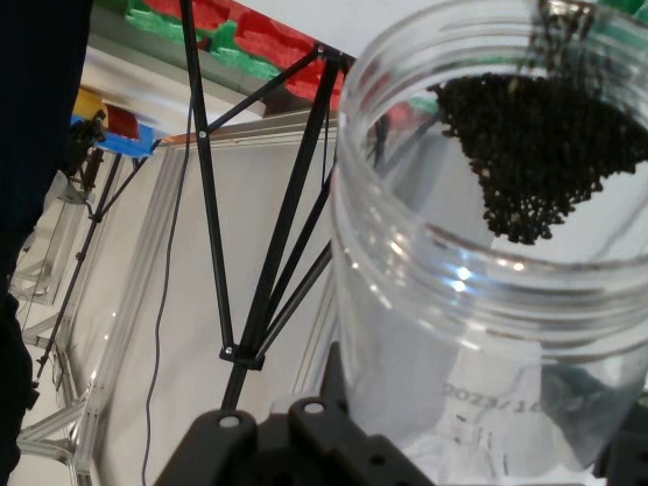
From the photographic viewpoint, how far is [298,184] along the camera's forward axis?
93.4 cm

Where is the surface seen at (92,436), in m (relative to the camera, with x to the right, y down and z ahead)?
(-0.755, 0.633, 2.307)

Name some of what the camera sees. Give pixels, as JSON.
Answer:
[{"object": "jar", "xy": [507, 253]}]

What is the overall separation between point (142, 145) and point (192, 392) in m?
0.672

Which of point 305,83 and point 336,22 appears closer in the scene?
point 336,22

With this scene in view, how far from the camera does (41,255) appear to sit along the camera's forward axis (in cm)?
321.9

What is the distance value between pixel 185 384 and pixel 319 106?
104.1 cm

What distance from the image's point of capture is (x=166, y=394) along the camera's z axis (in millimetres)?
1862

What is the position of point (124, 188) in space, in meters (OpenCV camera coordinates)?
(-0.785, -0.216, 2.779)

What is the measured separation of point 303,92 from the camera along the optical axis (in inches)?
49.51

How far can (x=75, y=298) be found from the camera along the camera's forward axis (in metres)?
3.072

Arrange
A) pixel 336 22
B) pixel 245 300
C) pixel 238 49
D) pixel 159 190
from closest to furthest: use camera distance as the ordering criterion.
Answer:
pixel 336 22 < pixel 238 49 < pixel 245 300 < pixel 159 190

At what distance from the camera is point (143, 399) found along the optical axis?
200.0cm

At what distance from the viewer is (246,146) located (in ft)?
6.163

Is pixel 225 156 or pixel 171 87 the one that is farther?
pixel 225 156

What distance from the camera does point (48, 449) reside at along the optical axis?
234.5 cm

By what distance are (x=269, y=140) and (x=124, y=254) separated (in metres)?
1.106

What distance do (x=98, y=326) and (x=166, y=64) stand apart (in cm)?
165.5
